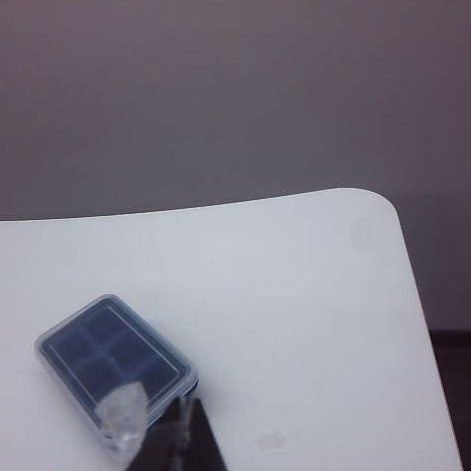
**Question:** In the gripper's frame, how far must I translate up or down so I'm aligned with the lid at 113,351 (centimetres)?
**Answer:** 15.5 cm down.

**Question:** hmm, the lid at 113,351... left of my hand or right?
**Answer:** Left.

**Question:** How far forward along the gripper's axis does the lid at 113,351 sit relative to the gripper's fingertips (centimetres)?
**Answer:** ~16.0 cm.

